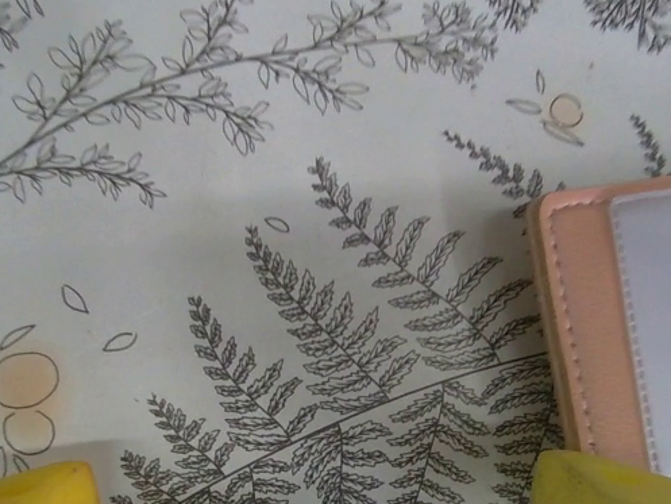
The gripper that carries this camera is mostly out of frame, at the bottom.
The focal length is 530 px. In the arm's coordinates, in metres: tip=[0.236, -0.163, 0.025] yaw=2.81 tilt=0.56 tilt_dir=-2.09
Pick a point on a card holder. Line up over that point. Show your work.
Card holder: pixel (631, 256)
Going straight down, the gripper lands at: (307, 466)
Offset right in the picture ≈ 0.064 m
Offset up in the picture ≈ 0.041 m
Picture right, in the arm's axes = (cos(yaw), sin(yaw)) = (cos(2.81), sin(2.81)) = (-0.946, 0.326)
Picture up, in the arm's axes = (-sin(yaw), cos(yaw)) = (-0.326, -0.946)
Move = offset right × picture right + offset up × picture up = 0.064 × (-0.946, 0.326) + 0.041 × (-0.326, -0.946) = (-0.074, -0.018) m
New position = tip + move = (0.236, -0.163) + (-0.074, -0.018) = (0.162, -0.181) m
Length of the move = √((-0.074)² + (-0.018)²) = 0.076 m
Lined up before moving (within 0.02 m)? 0.076 ≥ 0.02, so no
